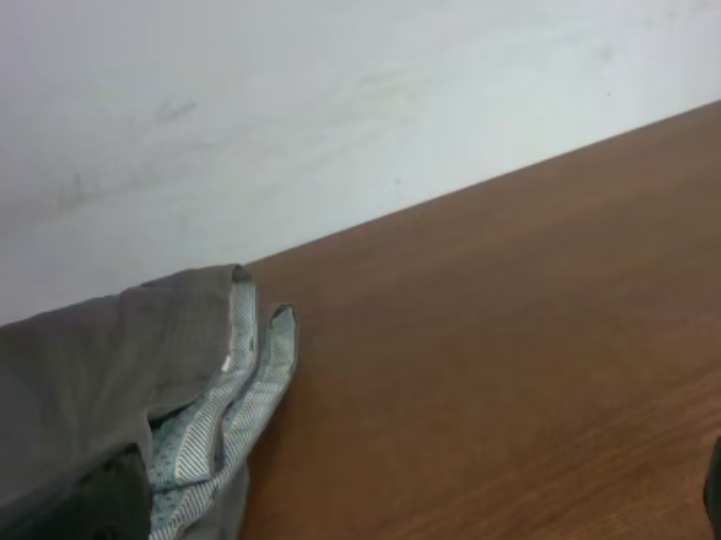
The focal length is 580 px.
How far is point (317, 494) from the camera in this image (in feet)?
1.080

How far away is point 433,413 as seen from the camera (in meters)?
0.355

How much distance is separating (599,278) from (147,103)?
0.431m

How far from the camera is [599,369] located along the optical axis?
0.341m

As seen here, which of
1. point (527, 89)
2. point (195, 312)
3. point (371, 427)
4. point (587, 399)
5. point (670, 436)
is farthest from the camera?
point (527, 89)

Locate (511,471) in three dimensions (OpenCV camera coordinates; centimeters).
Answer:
(8.0, 10.7, 29.8)

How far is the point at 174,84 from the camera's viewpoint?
0.553m

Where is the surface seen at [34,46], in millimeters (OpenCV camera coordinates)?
(-275, -191, 524)

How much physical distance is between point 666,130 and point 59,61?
61.7cm

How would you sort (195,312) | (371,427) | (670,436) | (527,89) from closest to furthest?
(670,436) → (371,427) → (195,312) → (527,89)

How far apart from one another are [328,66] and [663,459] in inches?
17.91

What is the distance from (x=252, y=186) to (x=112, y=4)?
0.643ft

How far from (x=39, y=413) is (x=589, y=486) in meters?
0.349

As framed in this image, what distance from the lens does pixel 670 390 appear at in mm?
307

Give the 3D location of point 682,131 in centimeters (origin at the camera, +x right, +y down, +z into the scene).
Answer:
(36.3, -15.6, 60.6)

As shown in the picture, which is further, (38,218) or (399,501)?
(38,218)

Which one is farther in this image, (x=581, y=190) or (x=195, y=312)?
(x=581, y=190)

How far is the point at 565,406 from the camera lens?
32.5 centimetres

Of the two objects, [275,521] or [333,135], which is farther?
[333,135]

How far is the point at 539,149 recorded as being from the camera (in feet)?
2.097

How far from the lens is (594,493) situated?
10.65 inches

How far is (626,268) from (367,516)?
0.871 feet

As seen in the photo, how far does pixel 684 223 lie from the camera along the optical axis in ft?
1.462
